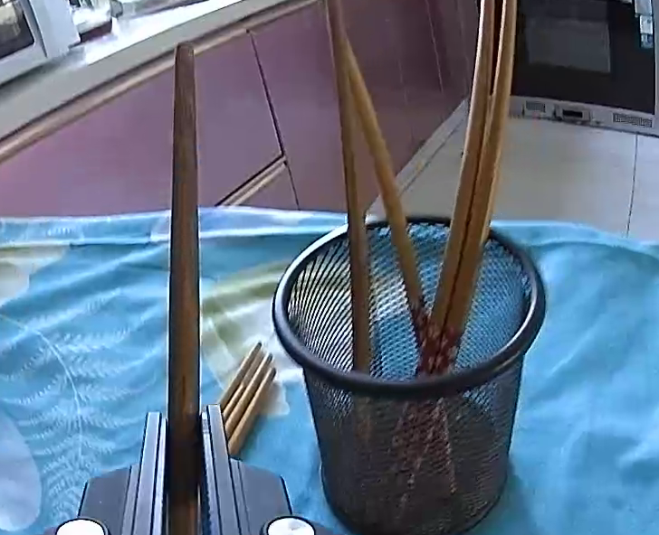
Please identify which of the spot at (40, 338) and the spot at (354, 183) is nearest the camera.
The spot at (354, 183).
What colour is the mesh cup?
The mesh cup is black.
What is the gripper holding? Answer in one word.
Chopstick
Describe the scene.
A gripper is over a surface covered with a patterned blue cloth, next to a mesh container with chopsticks standing in it. A few more sticks lie on the cloth between the gripper and the container. Behind are purplish cabinets, a pale tiled floor and a dark-fronted appliance.
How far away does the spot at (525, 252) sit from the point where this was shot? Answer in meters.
Approximately 0.19 meters.
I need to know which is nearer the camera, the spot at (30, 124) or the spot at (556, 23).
the spot at (30, 124)
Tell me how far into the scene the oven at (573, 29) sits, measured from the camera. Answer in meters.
Roughly 1.96 meters from the viewpoint.
